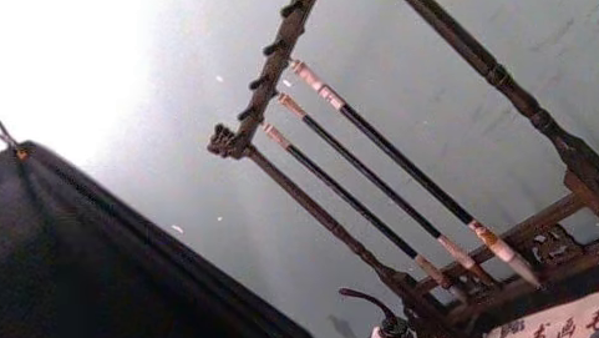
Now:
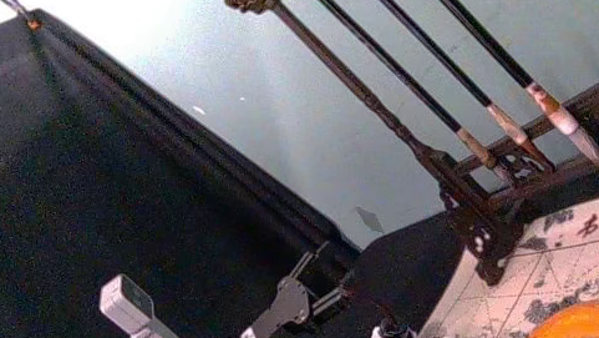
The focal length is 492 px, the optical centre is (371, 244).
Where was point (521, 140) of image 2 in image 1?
[469, 265]
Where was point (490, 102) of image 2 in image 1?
[439, 234]
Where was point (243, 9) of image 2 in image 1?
[224, 155]
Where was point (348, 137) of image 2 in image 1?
[319, 253]
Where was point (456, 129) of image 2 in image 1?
[413, 255]
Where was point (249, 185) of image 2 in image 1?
[225, 297]
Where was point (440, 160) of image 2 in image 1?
[401, 280]
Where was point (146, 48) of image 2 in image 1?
[129, 174]
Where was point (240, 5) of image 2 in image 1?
[221, 152]
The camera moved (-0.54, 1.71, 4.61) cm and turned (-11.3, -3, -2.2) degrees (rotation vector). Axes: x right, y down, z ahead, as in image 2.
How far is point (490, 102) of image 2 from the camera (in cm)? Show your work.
In image 1: (439, 234)
Lens distortion: small
Corrected for the turn = (439, 234) rotated by (11.3, 3, 2.2) degrees = (470, 138)
Parallax in y = 138 - 102 = 36 px
Pixels from centre = 138 - 244 = -106 px
Depth = (focal length × move down - pixels from centre × move ahead) / parallax = (492 × 1.71 - (-106) × 4.61) / 36 = (841.32 - (-488.66)) / 36 = 1329.98 / 36 = 36.9 cm
